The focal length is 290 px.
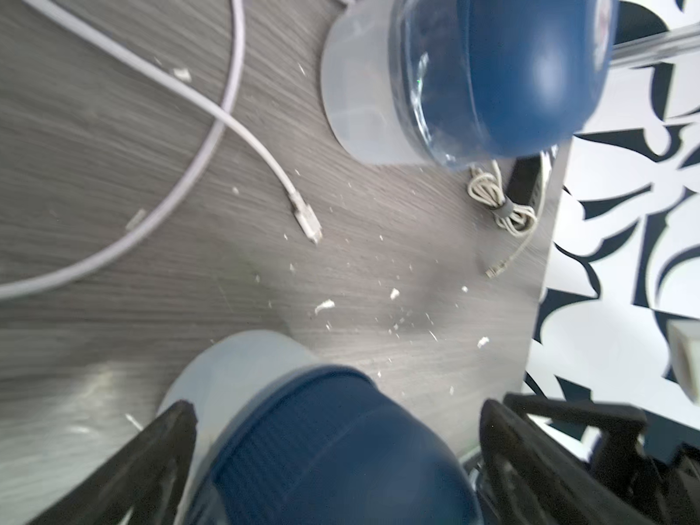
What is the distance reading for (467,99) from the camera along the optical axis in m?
0.109

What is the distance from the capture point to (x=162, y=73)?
10.2cm

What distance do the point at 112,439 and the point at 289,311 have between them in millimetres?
91

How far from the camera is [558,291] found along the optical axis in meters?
0.671

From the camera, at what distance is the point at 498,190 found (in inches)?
12.38

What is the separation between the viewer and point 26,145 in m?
0.082

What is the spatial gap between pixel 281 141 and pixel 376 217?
89 millimetres

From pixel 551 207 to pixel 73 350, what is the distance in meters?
0.699

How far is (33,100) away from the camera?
8.2cm

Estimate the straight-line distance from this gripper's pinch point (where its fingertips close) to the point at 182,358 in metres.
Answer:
0.076

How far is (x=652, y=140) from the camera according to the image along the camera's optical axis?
24.08 inches

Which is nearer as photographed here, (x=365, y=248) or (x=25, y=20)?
(x=25, y=20)

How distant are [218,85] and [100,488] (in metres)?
0.131

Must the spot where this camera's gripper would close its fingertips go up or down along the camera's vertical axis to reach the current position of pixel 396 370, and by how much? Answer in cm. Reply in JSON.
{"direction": "down", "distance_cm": 4.1}

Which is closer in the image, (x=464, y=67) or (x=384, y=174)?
(x=464, y=67)

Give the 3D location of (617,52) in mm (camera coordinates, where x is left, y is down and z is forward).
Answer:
(-557, -413, 642)

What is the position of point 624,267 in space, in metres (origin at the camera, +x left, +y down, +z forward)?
(-0.530, 0.007, 0.612)

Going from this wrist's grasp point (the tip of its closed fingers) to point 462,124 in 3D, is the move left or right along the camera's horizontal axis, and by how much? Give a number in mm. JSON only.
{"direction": "right", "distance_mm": 50}

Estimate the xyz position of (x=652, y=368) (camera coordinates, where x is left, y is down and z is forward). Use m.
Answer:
(-0.536, 0.177, 0.569)

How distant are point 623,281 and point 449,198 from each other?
0.545m

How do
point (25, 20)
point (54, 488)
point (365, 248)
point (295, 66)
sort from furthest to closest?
point (365, 248)
point (295, 66)
point (54, 488)
point (25, 20)

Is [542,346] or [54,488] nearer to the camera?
[54,488]

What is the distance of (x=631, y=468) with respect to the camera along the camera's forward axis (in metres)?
0.204

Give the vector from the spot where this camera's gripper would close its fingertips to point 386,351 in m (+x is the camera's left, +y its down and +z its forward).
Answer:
(-0.036, 0.021, 0.152)

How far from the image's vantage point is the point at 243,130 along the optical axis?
124 millimetres

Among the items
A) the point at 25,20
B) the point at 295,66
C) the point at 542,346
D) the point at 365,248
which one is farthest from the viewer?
the point at 542,346

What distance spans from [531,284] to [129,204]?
0.624 metres
